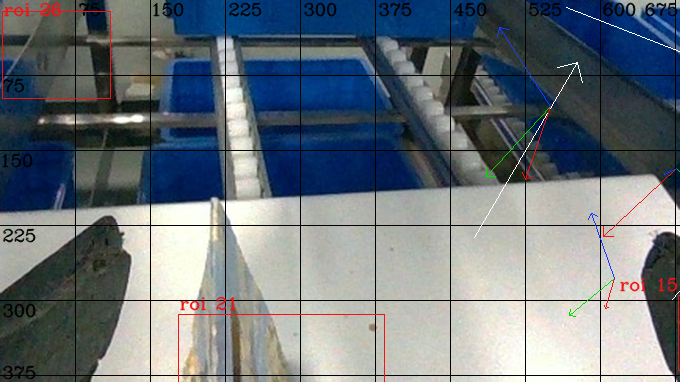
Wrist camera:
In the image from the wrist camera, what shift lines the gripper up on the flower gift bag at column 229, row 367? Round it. 5 cm left; 13 cm down.
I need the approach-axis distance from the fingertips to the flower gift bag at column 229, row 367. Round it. 7 cm.
